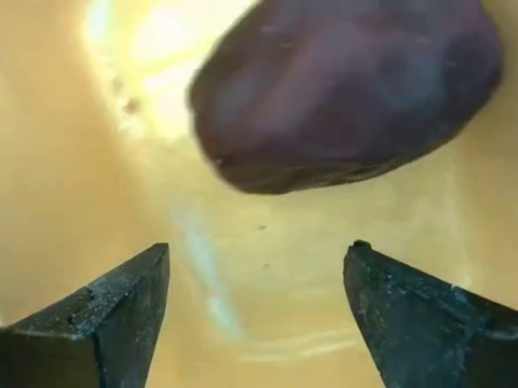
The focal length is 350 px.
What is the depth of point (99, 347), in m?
0.06
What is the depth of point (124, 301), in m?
0.07
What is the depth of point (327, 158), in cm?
8.8
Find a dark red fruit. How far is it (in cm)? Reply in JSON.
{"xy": [349, 92], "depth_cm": 8.1}
